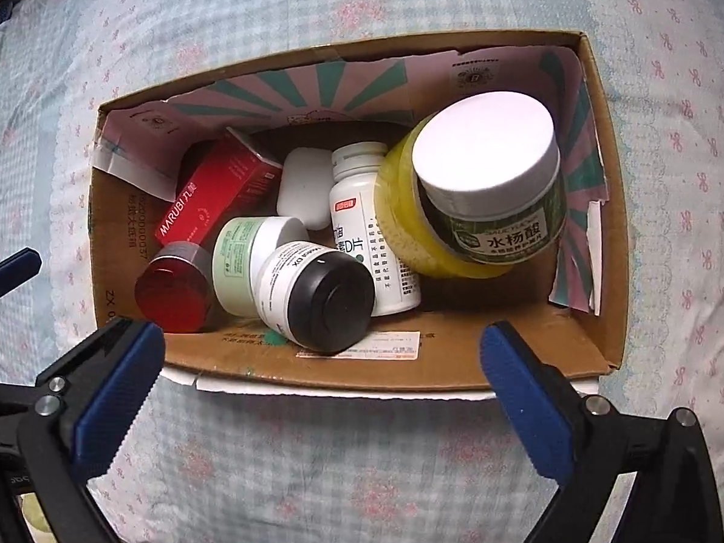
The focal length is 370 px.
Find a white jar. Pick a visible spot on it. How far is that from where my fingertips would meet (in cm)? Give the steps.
Where the fingertips would meet: at (323, 320), depth ≈ 12.9 cm
White jar: at (358, 234), depth ≈ 21.7 cm
Forward = object depth - fingertip depth = 21.7 - 12.9 = 8.8 cm
Right of the fingertips ≈ 2.1 cm
Down from the fingertips ≈ -2.6 cm
Total distance = √(forward² + right² + down²) = √(8.8² + 2.1² + (-2.6)²) = 9.4 cm
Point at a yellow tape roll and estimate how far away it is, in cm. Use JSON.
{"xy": [415, 243], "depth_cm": 18.6}
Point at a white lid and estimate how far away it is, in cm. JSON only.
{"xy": [486, 158], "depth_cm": 13.9}
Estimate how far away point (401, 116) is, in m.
0.24
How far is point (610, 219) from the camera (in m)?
0.14
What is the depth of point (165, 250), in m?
0.25
